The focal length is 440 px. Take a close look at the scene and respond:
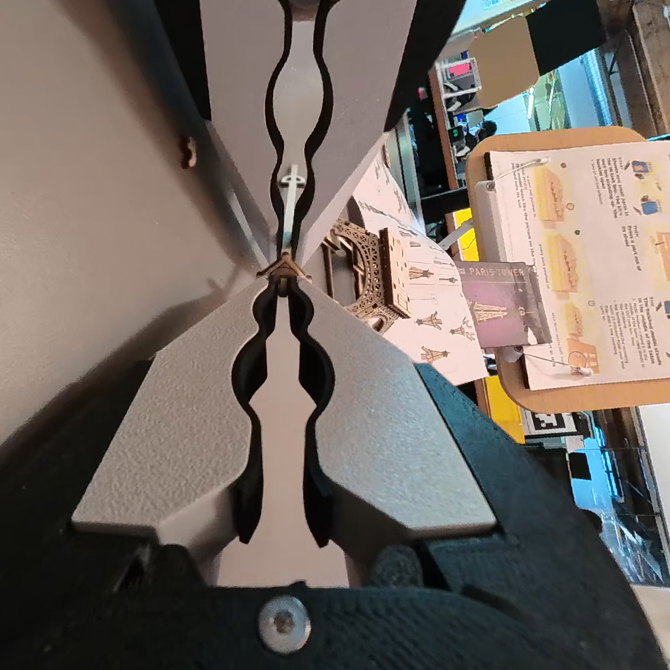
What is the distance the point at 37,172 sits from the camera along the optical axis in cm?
9.0

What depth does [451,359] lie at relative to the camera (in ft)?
1.33

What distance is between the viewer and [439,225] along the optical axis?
2.08 meters

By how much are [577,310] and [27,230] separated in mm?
574

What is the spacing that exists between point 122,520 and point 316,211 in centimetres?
12.2

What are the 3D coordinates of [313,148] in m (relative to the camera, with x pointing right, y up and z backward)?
(-0.008, 0.065, -0.149)

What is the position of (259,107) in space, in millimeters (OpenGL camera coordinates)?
(-25, 73, -136)

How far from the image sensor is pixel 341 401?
8.6cm

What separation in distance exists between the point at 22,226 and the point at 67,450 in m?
0.05

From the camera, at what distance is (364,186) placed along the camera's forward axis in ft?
1.19

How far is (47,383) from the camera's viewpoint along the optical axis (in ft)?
0.28

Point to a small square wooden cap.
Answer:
[284, 268]

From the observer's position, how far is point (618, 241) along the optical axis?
0.57m

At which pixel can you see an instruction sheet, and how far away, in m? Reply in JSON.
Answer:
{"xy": [645, 258], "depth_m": 0.568}

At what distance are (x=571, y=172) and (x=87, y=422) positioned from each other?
24.83 inches

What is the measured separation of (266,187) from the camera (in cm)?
15.1
